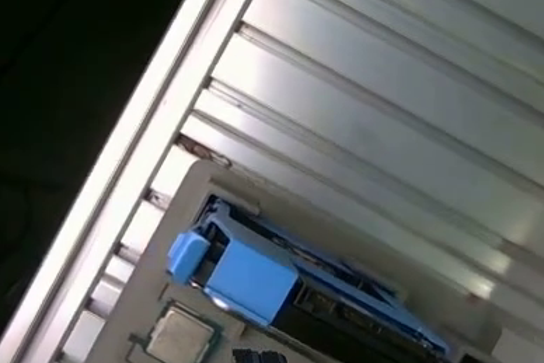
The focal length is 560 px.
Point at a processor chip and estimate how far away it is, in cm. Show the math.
Location: (182, 337)
Endpoints: (154, 325), (206, 354)
Size in pixels = sqrt((206 - 154)^2 + (354 - 325)^2) = 60 px
Actual size ≈ 3.5 cm
Distance from the camera = focal length * actual size / size in pixels = 560 * 3.5 / 60 = 32.7 cm
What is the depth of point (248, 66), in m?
0.348
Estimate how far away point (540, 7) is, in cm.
34.3
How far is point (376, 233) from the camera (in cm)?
34.8
